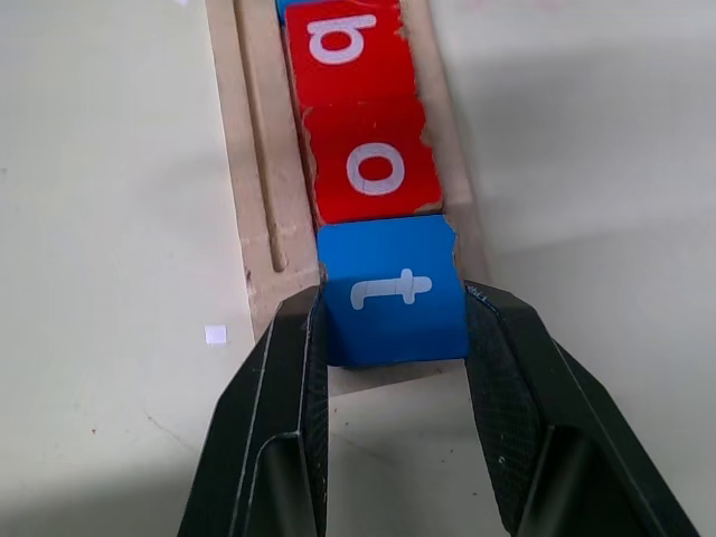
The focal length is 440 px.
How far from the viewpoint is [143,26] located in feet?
0.442

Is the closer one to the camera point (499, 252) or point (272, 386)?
point (272, 386)

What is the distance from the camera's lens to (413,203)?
0.354 feet

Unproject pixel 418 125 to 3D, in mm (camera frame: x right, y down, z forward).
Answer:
(17, -36, 113)

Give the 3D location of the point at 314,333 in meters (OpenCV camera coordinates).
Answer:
(-0.007, 0.012, 0.077)

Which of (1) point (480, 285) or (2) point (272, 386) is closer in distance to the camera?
(2) point (272, 386)

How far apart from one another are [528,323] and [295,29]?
96 millimetres

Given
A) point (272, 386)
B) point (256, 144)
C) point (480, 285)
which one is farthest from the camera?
point (256, 144)

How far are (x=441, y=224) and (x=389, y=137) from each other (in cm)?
2.9

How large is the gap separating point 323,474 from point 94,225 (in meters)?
0.095

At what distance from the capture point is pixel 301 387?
0.065 m

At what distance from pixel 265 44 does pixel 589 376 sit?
0.119m

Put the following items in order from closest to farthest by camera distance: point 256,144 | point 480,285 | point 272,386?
point 272,386, point 480,285, point 256,144

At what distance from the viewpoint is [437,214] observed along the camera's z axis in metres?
0.111

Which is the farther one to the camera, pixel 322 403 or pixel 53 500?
pixel 53 500

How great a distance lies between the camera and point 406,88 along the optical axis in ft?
0.375

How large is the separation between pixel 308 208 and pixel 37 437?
0.092 meters

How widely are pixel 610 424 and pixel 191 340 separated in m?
0.097

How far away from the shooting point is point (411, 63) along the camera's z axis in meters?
0.115

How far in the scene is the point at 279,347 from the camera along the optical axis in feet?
0.234

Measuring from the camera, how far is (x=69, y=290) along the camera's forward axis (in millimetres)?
119

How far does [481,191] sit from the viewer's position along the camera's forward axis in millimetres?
128

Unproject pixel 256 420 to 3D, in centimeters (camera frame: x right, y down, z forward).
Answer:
(-1.3, 2.1, 6.1)
